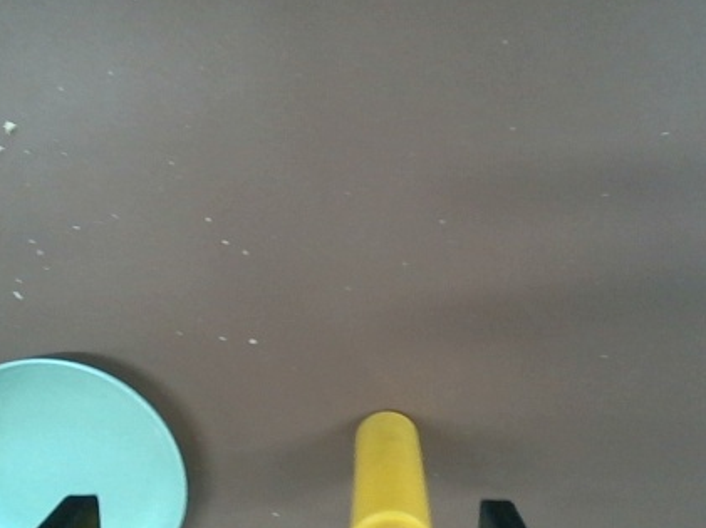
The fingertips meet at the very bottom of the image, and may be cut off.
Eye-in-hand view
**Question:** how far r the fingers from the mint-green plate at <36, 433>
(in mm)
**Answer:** 417

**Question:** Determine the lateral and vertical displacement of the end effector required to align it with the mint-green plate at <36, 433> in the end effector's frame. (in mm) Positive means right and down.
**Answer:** -225, 102

